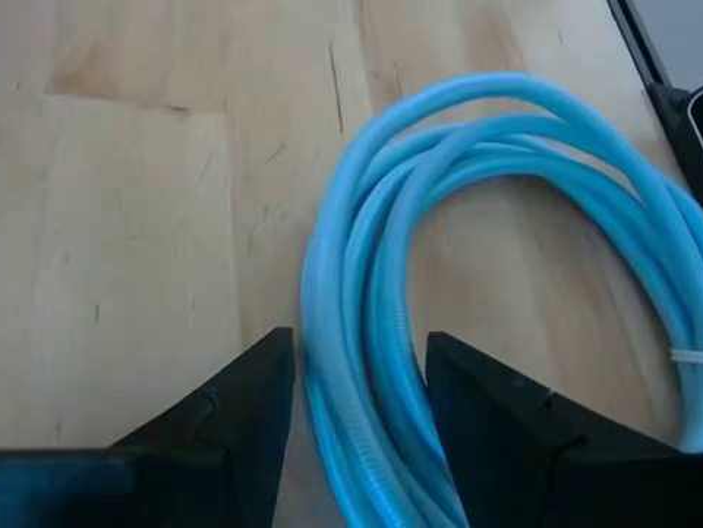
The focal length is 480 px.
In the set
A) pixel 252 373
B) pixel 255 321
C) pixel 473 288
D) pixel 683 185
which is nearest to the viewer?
pixel 252 373

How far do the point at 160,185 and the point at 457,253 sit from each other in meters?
0.084

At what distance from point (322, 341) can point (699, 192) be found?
174mm

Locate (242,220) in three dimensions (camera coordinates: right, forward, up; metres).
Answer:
(-0.026, 0.112, 0.010)

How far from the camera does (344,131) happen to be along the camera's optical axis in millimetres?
136

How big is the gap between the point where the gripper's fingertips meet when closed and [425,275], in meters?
0.035

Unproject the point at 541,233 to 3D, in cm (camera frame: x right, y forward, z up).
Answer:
(6.1, 15.9, 1.0)

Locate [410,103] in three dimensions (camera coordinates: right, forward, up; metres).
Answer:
(0.015, 0.128, 0.043)

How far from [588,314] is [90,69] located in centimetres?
15.7

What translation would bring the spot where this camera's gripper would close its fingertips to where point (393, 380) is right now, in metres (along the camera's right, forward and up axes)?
(0.007, -0.004, -0.006)

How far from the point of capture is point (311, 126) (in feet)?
0.432

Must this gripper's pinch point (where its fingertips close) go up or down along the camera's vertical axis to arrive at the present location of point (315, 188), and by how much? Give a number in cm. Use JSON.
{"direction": "up", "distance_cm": 4.0}

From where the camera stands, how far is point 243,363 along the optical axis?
8.6 centimetres

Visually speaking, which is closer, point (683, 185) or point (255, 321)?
point (255, 321)

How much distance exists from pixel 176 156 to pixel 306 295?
0.046 meters

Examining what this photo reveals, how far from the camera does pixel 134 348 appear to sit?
0.093m

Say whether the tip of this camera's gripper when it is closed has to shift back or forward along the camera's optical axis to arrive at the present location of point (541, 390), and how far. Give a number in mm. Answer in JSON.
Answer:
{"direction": "back", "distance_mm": 33}

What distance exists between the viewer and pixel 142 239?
0.333 feet

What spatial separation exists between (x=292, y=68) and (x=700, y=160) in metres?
0.164

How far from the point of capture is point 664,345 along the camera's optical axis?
0.525 ft

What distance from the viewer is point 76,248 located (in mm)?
95

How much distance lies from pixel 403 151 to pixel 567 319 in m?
0.072

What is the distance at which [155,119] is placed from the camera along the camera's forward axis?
113 mm

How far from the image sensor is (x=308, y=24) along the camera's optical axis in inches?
5.76

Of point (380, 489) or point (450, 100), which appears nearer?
point (380, 489)

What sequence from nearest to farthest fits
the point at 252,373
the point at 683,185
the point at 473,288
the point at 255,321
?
the point at 252,373 < the point at 255,321 < the point at 473,288 < the point at 683,185

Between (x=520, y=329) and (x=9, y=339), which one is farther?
(x=520, y=329)
